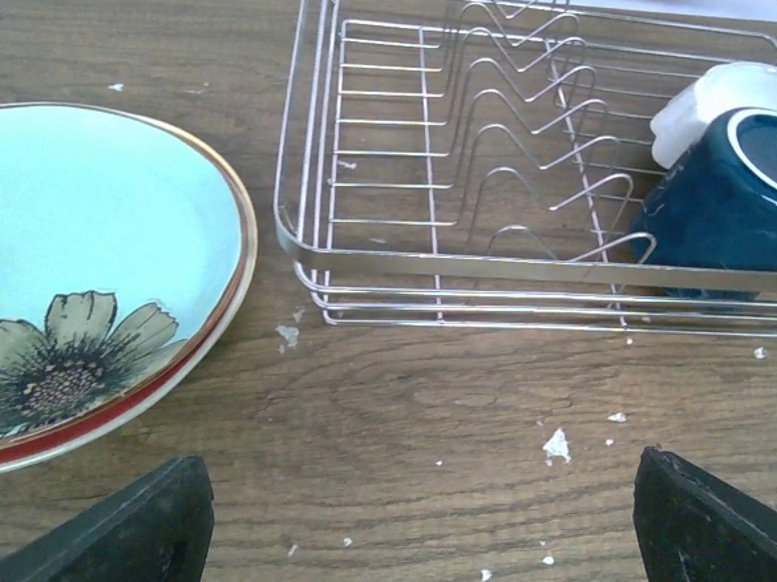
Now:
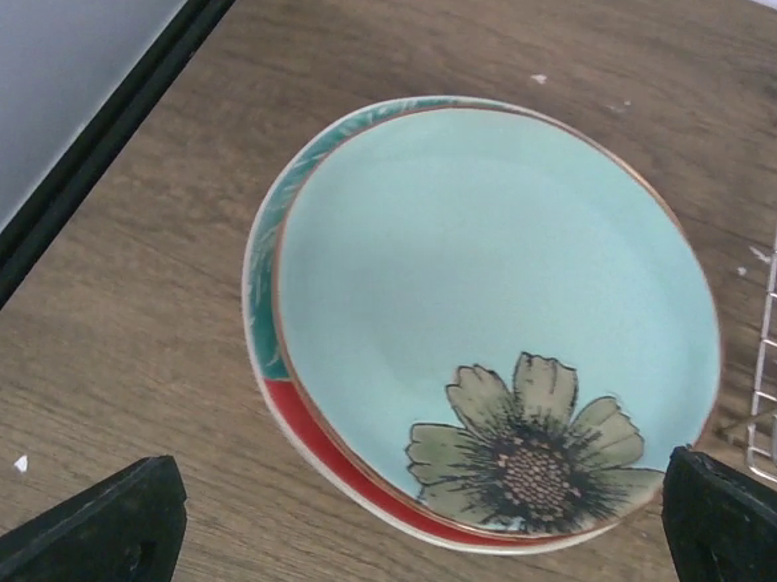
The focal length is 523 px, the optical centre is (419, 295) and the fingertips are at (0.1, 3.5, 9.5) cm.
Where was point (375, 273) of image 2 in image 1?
out of view
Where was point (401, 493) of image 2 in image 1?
out of view
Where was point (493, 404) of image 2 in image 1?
[21, 346]
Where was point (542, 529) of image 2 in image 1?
[45, 423]
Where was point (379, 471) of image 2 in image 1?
out of view
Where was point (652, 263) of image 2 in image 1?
[186, 187]
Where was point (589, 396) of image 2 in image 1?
[129, 309]
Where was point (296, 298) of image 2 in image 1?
out of view
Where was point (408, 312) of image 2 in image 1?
out of view
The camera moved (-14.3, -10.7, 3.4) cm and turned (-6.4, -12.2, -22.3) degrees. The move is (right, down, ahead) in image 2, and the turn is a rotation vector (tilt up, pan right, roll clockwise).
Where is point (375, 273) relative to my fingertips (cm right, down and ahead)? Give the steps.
Same point in image 1: out of view, so can't triangulate
Depth by eye ≈ 23.8 cm
Right of the camera = (x − centre x) × depth ÷ focal length = (375 − 419) × 23.8 ÷ 523 = -2.0 cm
Down from the camera = (y − centre y) × depth ÷ focal length = (273 − 295) × 23.8 ÷ 523 = -1.0 cm
From the fingertips = (right, down, depth) − fingertips = (-2.0, -1.0, 23.8) − (0.1, 3.5, 9.5) = (-2.1, -4.5, 14.3) cm
Is that point where the fingertips would close? no
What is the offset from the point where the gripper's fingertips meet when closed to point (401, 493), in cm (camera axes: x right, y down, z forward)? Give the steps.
Same point in image 1: out of view, so can't triangulate
Depth by eye ≈ 18.2 cm
Right of the camera = (x − centre x) × depth ÷ focal length = (401 − 419) × 18.2 ÷ 523 = -0.6 cm
Down from the camera = (y − centre y) × depth ÷ focal length = (493 − 295) × 18.2 ÷ 523 = 6.9 cm
From the fingertips = (right, down, depth) − fingertips = (-0.6, 6.9, 18.2) − (0.1, 3.5, 9.5) = (-0.7, 3.4, 8.7) cm
Is that point where the fingertips would close? no
